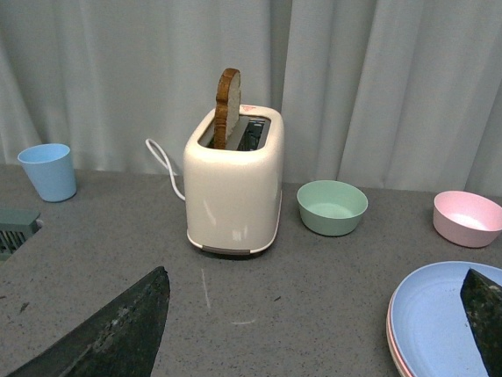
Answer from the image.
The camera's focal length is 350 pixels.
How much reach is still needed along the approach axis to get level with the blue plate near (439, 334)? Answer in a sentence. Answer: The forward offset of the blue plate near (439, 334) from the gripper's fingertips along the approach axis is 20.8 cm.
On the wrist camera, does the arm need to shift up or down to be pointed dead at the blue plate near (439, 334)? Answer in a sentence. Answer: To point right at the blue plate near (439, 334), the image-frame shift for the gripper is down.
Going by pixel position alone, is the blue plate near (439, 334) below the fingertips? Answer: Yes.
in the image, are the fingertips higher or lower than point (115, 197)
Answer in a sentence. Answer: The fingertips are lower in the image.
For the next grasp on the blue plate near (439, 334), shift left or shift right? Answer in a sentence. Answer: In this image, the blue plate near (439, 334) sits on the gripper's right.
